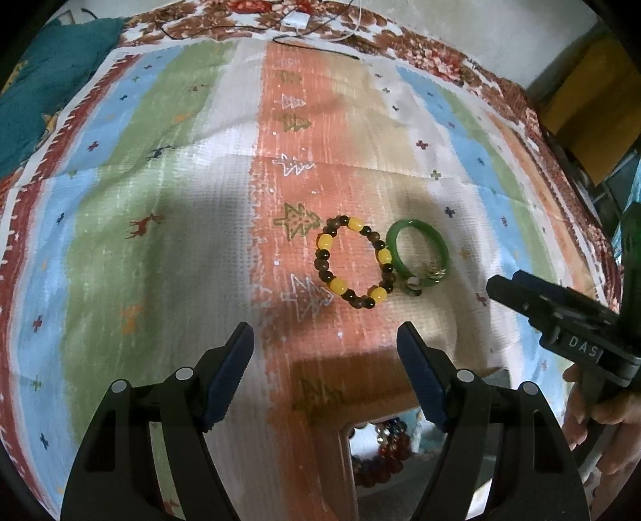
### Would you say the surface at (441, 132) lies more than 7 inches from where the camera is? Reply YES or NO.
YES

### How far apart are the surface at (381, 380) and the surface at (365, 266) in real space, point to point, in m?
Straight line: 0.10 metres.

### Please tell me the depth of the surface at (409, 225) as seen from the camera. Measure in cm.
I'd estimate 25 centimetres.

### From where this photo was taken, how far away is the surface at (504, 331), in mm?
Around 233 millimetres.

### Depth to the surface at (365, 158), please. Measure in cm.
I'd estimate 27 centimetres.

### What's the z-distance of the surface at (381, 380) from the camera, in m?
It's roughly 0.18 metres from the lens.

